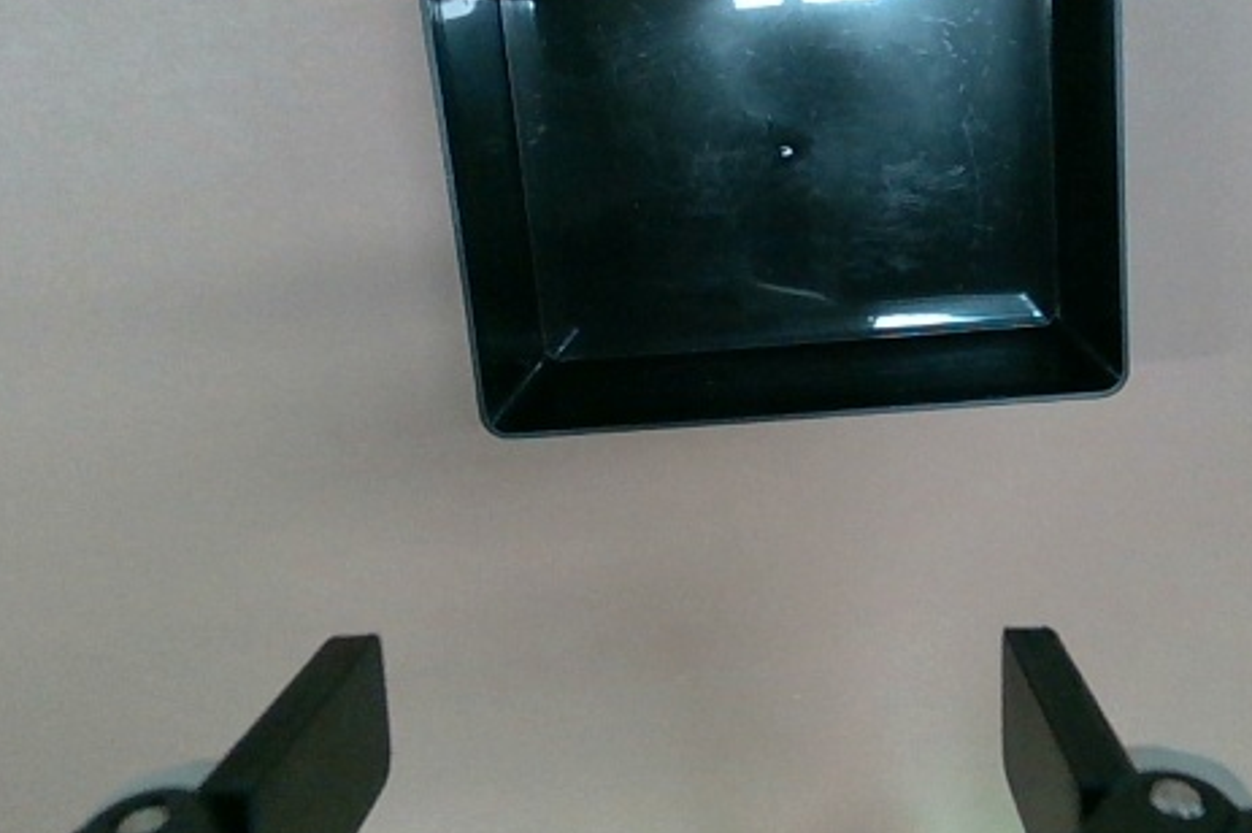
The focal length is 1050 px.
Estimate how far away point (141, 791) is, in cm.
70.1
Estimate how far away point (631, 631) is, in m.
0.66
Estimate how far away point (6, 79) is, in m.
0.60
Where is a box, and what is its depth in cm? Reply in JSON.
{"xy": [815, 388], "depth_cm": 55.2}
